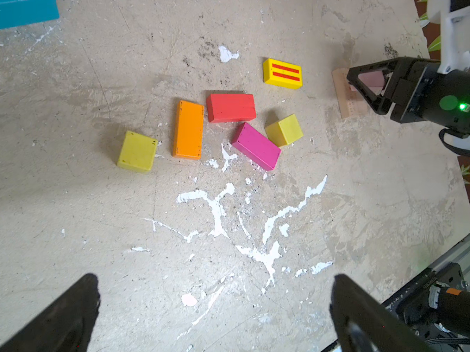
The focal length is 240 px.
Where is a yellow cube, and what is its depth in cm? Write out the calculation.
Location: (137, 151)
Edge pixels: (133, 170), (143, 135)
Span in the image = √((143 - 133)² + (170 - 135)²) = 36 px
Actual span ≈ 3.2 cm
Distance from the camera = focal length · actual span / span in the image = 240 · 3.2 / 36 = 21.3 cm
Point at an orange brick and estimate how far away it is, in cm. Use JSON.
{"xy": [188, 128], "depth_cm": 25.8}
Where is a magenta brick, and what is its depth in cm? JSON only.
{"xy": [256, 146], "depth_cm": 29.0}
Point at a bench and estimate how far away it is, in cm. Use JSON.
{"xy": [24, 239], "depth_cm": 19.8}
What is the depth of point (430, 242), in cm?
44.1
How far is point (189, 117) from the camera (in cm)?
26.0
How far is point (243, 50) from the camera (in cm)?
32.3
